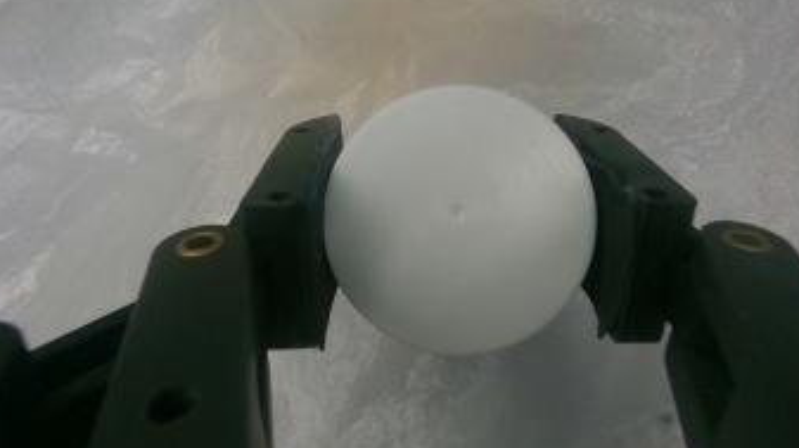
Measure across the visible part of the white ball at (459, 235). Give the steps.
Real size ≈ 4.9 cm
Endpoints: (459, 86), (459, 354)
Size in pixels = 354 - 86 = 268 px
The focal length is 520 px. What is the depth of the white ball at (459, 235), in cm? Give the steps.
Distance = focal length * real size / size in pixels = 520 * 4.9 / 268 = 9.5 cm
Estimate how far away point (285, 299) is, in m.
0.083
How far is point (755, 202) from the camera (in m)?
0.122
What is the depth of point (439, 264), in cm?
8.7
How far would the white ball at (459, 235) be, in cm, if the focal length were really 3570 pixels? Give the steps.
Distance = focal length * real size / size in pixels = 3570 * 4.9 / 268 = 65.3 cm
